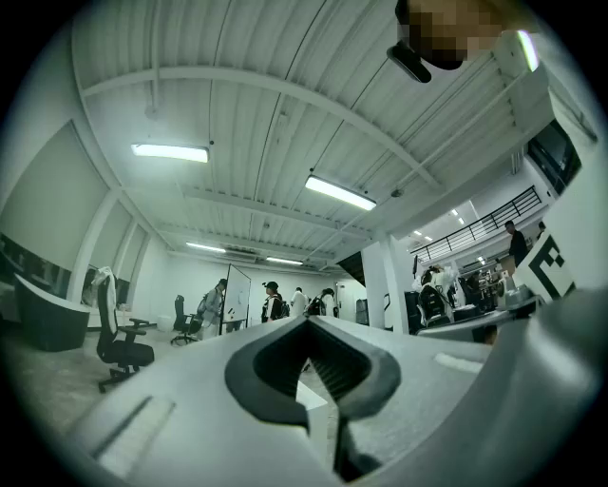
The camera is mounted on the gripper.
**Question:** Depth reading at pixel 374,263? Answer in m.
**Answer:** approx. 3.52 m

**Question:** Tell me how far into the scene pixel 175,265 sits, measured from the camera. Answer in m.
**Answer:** approx. 3.60 m

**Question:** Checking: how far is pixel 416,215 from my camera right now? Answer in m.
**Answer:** approx. 2.38 m

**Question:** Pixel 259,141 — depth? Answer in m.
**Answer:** approx. 1.49 m

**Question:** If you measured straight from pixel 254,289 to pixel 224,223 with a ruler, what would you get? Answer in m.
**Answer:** approx. 2.42 m

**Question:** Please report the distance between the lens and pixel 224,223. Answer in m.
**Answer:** approx. 3.07 m

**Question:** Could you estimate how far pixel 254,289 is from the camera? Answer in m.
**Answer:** approx. 4.44 m

